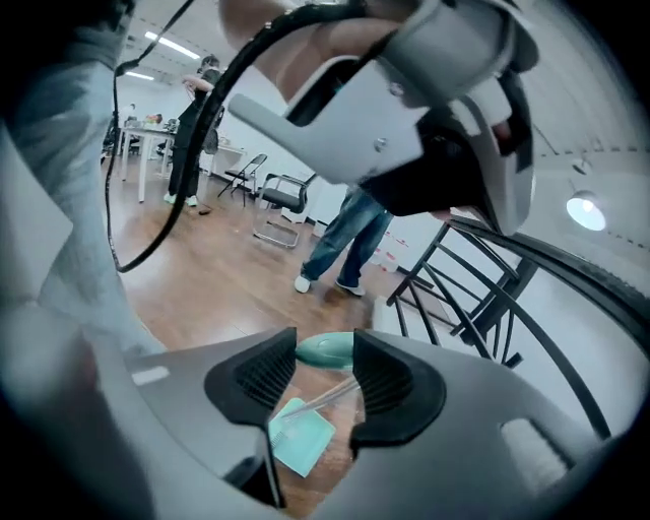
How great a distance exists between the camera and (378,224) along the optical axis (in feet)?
3.486

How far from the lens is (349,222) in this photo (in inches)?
37.24

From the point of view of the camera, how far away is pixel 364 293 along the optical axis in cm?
131.4

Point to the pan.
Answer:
(302, 434)

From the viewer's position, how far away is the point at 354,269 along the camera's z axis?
1229 mm

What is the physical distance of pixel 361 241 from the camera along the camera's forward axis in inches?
44.91

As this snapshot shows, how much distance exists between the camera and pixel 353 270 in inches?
48.56
